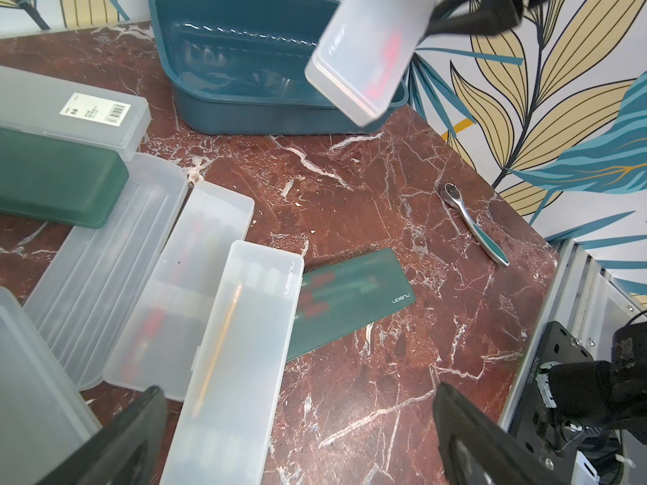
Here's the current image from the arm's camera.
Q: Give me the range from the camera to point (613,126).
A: 0.459 meters
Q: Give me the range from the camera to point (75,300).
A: 0.218 meters
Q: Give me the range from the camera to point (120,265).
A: 0.242 meters
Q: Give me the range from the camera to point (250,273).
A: 0.239 meters
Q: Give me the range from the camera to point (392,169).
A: 0.463 meters
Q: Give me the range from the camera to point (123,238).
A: 0.251 meters
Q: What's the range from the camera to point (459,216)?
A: 0.474 meters
